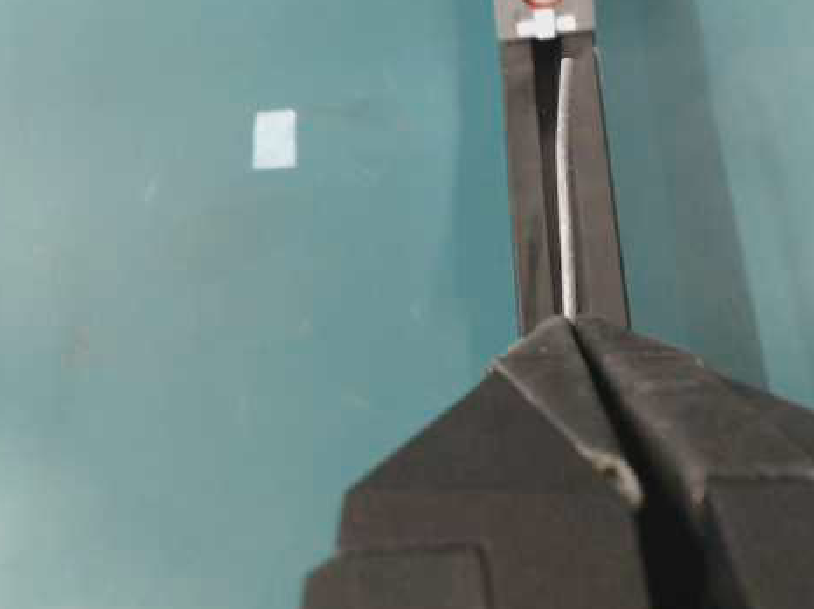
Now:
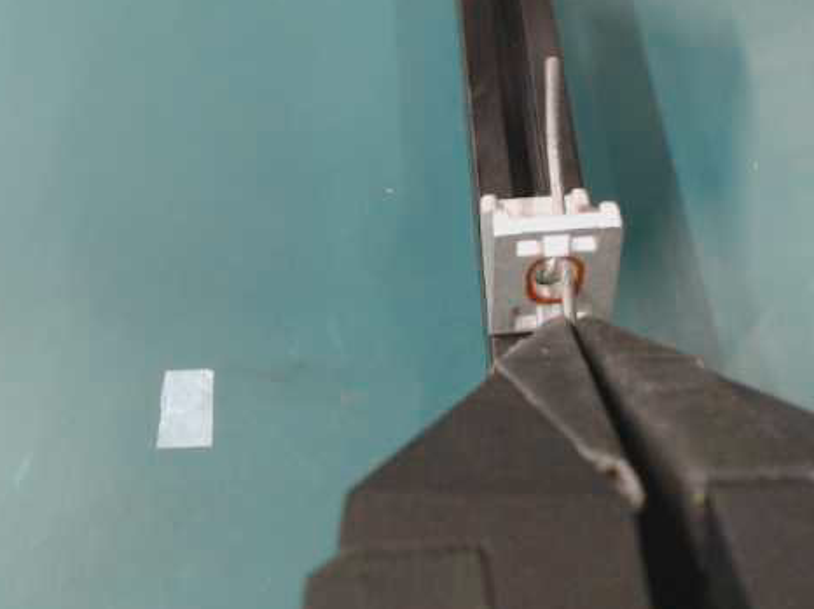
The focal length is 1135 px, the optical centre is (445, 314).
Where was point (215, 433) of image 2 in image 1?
[299, 158]
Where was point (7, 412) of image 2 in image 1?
[137, 150]
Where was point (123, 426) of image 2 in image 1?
[226, 155]
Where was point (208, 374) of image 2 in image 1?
[291, 113]
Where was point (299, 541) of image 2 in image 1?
[364, 230]
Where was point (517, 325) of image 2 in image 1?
[518, 34]
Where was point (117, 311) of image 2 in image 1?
[218, 71]
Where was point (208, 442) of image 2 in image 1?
[294, 164]
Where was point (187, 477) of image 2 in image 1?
[277, 189]
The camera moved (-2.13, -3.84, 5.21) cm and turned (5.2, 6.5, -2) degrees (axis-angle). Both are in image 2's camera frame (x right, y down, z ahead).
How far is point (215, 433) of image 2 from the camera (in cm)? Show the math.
Same point in image 1: (299, 158)
Lens distortion: small
Corrected for the turn = (299, 158) rotated by (-5.2, -6.5, 2) degrees = (171, 253)
Disparity in y = 253 - 433 = -180 px
Pixels from centre = 253 - 314 = -61 px
Depth = (focal length · move down - pixels from centre · move ahead) / disparity = (1135 · (-3.84) - (-61) · 5.21) / (-180) = (-4358.4 - (-317.81)) / (-180) = -4040.59 / (-180) = 22.4 cm
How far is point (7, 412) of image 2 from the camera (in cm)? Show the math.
Same point in image 1: (137, 150)
Lens distortion: small
Corrected for the turn = (137, 150) rotated by (-5.2, -6.5, 2) degrees = (2, 237)
Disparity in y = 237 - 412 = -175 px
Pixels from centre = 237 - 314 = -77 px
Depth = (focal length · move down - pixels from centre · move ahead) / disparity = (1135 · (-3.84) - (-77) · 5.21) / (-175) = (-4358.4 - (-401.17)) / (-175) = -3957.23 / (-175) = 22.6 cm
